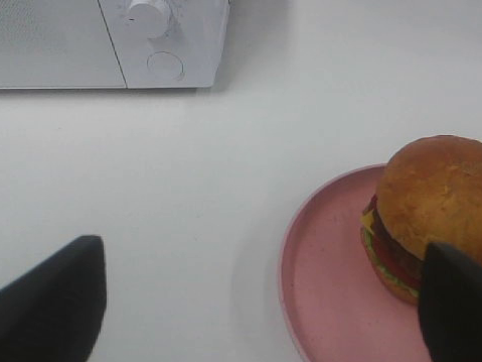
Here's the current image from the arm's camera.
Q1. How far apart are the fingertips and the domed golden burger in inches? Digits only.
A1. 8.3

